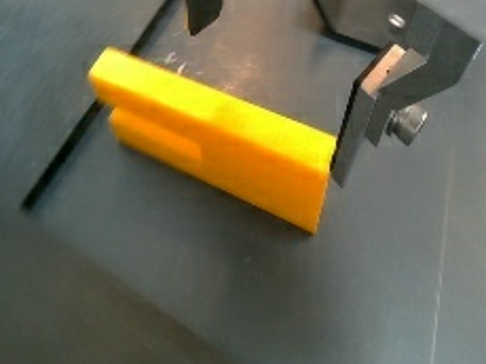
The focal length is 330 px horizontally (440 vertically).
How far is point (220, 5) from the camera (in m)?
0.16
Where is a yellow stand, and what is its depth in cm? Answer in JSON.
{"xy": [277, 164], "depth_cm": 17.4}
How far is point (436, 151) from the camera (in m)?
0.23
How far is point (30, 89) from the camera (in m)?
0.23
